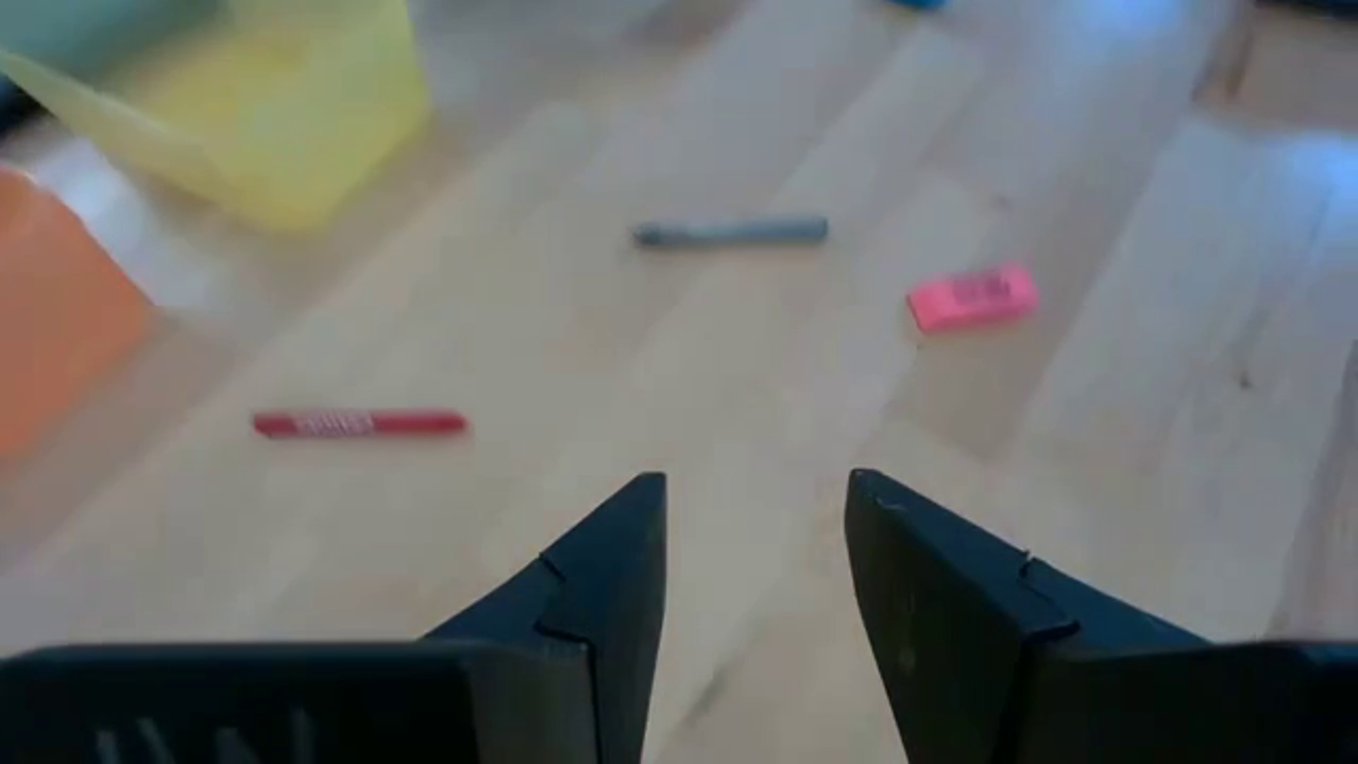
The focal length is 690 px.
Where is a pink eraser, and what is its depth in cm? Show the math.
Location: (979, 298)
Opposite edges: (912, 312), (1033, 287)
Apparent size = sqrt((1033 - 912)^2 + (312 - 287)^2) = 124 px
Physical size: about 5.2 cm
Distance = focal length * physical size / apparent size = 690 * 5.2 / 124 = 28.9 cm
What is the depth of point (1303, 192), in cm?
31.8
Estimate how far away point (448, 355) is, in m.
0.29
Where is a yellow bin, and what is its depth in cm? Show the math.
Location: (181, 98)
Opposite edges: (56, 114), (427, 114)
Apparent size = 427 - 56 = 371 px
Physical size: about 18.6 cm
Distance = focal length * physical size / apparent size = 690 * 18.6 / 371 = 34.6 cm
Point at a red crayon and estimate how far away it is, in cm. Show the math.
Location: (327, 423)
Opposite edges: (255, 424), (465, 422)
Apparent size = sqrt((465 - 255)^2 + (424 - 422)^2) = 210 px
Physical size: about 8.9 cm
Distance = focal length * physical size / apparent size = 690 * 8.9 / 210 = 29.2 cm
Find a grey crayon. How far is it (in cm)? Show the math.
Location: (803, 230)
Opposite edges: (633, 235), (826, 229)
Apparent size = sqrt((826 - 633)^2 + (235 - 229)^2) = 193 px
Physical size: about 8.9 cm
Distance = focal length * physical size / apparent size = 690 * 8.9 / 193 = 31.8 cm
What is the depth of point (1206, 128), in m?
0.34
